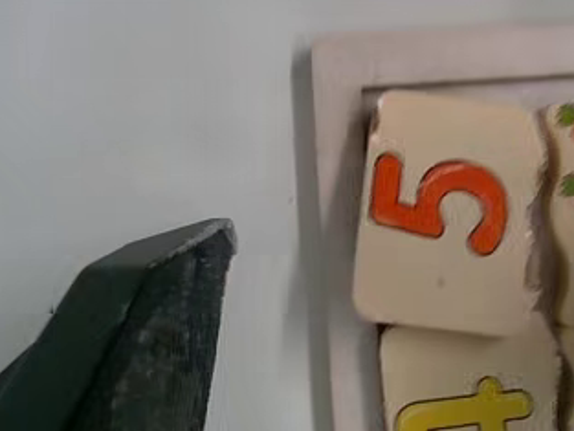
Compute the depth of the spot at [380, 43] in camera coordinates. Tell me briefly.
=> The z-distance from the camera to the spot at [380, 43] is 0.116 m.
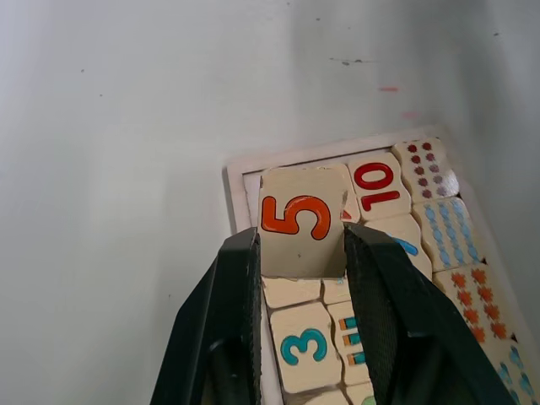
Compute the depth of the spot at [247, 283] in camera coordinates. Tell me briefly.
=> The z-distance from the camera to the spot at [247, 283] is 0.069 m.
